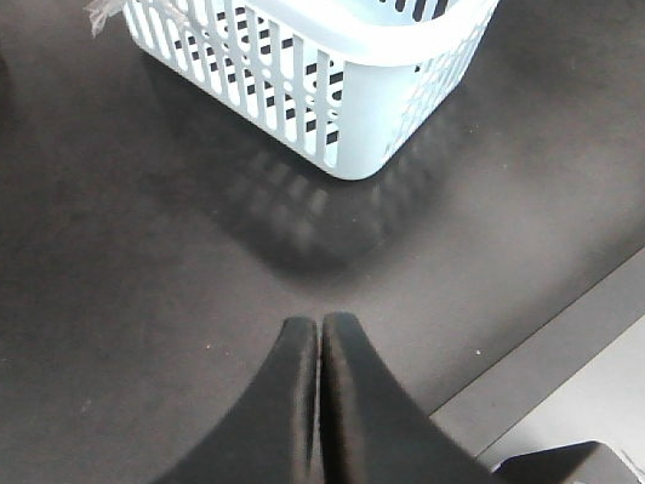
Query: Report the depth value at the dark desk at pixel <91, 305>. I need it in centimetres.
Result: 35.1 cm
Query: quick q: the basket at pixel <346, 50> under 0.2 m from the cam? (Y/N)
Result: N
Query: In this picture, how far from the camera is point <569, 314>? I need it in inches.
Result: 13.9 in
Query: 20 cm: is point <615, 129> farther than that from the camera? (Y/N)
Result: Y
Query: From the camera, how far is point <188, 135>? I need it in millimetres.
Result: 415 mm
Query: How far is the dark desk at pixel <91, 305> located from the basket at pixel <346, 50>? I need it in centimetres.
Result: 20.7 cm
